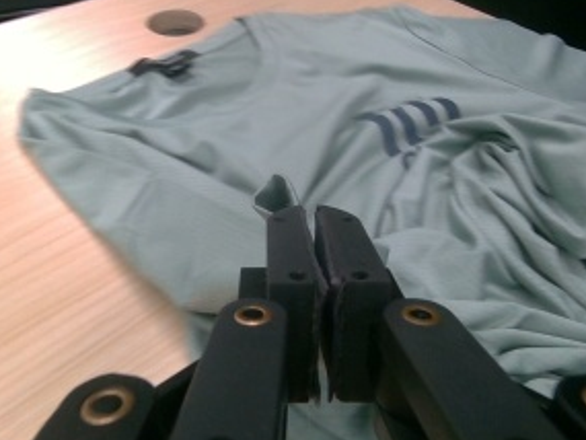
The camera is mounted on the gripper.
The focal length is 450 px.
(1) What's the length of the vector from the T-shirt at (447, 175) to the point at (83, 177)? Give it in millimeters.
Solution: Straight line: 212 mm.
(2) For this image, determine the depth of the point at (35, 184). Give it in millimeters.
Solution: Close to 244 mm.
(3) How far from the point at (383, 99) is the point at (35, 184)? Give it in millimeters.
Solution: About 232 mm.
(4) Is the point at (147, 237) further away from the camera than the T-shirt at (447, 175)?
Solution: no
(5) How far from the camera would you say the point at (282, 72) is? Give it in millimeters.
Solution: Looks like 332 mm.
